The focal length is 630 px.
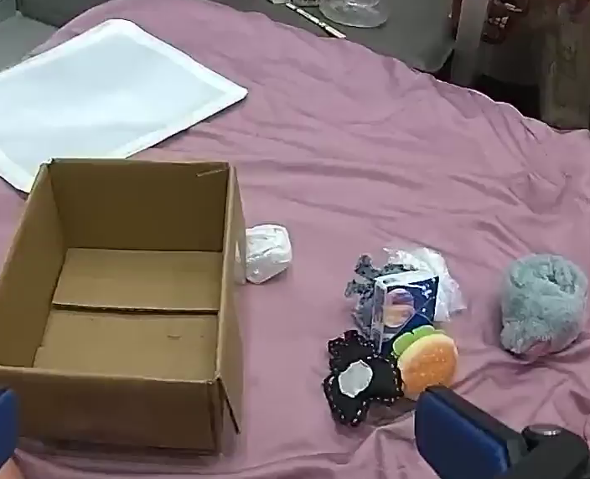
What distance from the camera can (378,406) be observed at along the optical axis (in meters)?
0.43

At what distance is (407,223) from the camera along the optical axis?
0.59 m

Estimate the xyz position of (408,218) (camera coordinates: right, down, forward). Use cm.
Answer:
(11.0, -2.0, 59.5)

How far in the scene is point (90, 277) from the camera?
1.599 feet

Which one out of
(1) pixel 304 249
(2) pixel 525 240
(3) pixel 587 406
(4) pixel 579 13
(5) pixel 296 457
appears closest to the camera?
(5) pixel 296 457

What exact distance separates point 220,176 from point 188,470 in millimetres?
216

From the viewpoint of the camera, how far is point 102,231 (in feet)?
1.64

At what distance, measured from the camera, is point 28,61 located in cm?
71.1

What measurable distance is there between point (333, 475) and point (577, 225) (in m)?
0.42

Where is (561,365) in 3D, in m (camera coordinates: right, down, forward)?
(0.231, 0.106, 0.495)

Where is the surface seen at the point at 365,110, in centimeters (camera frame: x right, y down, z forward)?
(8.5, -15.2, 72.4)

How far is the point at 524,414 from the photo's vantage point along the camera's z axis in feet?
1.49

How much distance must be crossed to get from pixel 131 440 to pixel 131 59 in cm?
51.6

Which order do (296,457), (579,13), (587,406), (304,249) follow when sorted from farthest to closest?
(579,13)
(304,249)
(587,406)
(296,457)

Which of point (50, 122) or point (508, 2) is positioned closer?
point (50, 122)

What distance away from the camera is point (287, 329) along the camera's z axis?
48.1 cm

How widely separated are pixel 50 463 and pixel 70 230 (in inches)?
8.05

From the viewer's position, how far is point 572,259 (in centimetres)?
60.4

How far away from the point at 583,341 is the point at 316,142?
1.123ft

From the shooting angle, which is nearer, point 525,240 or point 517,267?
point 517,267

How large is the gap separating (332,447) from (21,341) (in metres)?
0.23

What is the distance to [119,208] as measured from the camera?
484 mm
